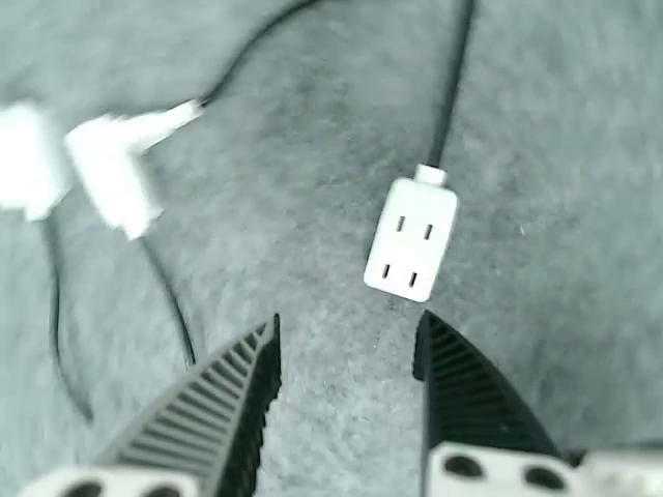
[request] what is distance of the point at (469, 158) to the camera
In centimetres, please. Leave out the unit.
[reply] 20.8
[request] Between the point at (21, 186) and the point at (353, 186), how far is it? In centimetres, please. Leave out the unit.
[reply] 17.1
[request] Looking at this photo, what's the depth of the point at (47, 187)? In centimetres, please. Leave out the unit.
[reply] 24.2
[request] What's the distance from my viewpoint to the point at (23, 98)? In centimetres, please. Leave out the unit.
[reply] 25.4
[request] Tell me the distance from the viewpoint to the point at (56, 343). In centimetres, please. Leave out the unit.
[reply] 27.2
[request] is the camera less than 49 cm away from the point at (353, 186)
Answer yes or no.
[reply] Yes.
